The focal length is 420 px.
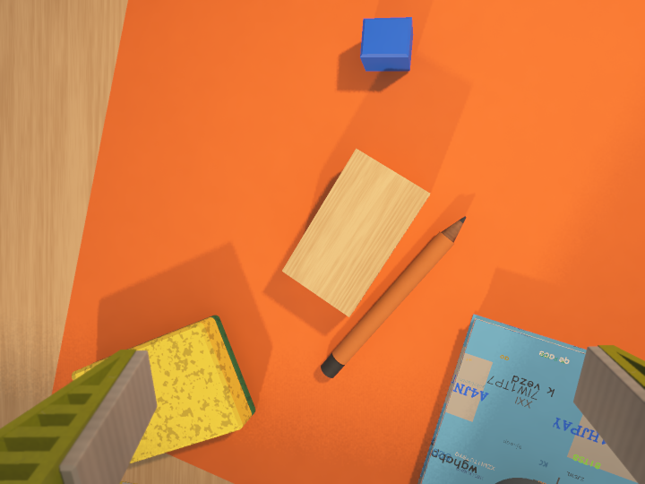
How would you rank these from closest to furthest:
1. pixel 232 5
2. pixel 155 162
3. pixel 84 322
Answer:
pixel 232 5 < pixel 155 162 < pixel 84 322

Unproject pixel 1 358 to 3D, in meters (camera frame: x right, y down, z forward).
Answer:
(-0.259, 0.094, 0.342)

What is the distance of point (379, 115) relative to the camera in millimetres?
259

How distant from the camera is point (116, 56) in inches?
11.78

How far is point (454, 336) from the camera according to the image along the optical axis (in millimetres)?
257

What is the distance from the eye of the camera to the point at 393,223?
0.235 metres

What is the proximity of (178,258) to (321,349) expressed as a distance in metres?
0.118

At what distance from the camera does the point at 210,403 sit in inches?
10.69

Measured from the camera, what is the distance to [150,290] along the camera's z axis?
1.000 ft

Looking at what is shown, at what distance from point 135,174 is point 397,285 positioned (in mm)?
199

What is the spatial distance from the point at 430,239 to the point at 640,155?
0.118 metres

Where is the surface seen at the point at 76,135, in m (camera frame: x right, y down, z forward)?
(-0.181, -0.078, 0.311)

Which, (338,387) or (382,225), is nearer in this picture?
(382,225)

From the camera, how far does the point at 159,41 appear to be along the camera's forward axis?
0.952 feet

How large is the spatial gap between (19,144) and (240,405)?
25.9cm

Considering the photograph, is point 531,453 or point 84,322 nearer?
point 531,453

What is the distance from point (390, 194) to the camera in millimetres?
234
